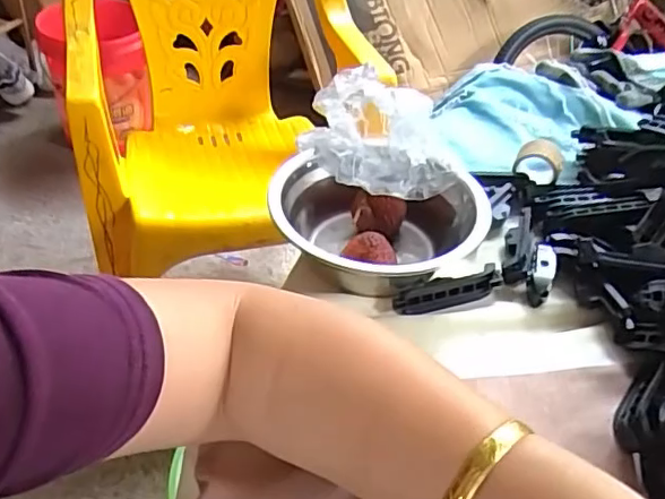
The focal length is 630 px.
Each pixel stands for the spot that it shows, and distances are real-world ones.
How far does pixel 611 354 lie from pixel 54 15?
1887 millimetres

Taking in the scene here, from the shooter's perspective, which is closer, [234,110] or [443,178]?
[443,178]

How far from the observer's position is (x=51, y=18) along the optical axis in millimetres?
1821

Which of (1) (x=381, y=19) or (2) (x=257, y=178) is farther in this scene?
(1) (x=381, y=19)

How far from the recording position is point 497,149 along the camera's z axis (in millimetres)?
554

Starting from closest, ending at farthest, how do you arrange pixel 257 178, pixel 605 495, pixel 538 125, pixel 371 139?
pixel 605 495, pixel 371 139, pixel 538 125, pixel 257 178

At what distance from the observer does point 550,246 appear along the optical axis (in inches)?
17.20

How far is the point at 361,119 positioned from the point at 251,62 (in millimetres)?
1081

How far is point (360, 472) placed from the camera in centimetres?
25.4

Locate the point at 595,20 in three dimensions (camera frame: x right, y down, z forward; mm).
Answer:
(836, -730, 2073)

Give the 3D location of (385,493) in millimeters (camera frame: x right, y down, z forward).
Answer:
(21, 97, 253)

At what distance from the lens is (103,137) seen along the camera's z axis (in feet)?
3.403

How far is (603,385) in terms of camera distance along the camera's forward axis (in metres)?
0.362

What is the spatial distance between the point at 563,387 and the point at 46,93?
2403mm

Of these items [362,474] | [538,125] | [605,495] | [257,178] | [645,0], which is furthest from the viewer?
[645,0]

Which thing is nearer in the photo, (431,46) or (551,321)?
(551,321)

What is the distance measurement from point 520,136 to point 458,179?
174mm

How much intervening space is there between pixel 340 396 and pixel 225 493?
0.090 metres

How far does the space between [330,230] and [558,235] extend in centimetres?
15.4

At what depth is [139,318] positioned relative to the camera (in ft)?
0.863

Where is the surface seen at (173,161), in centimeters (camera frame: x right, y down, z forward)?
(-36.2, -20.0, 140.8)

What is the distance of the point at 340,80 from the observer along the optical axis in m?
0.422

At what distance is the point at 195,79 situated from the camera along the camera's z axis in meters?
1.435
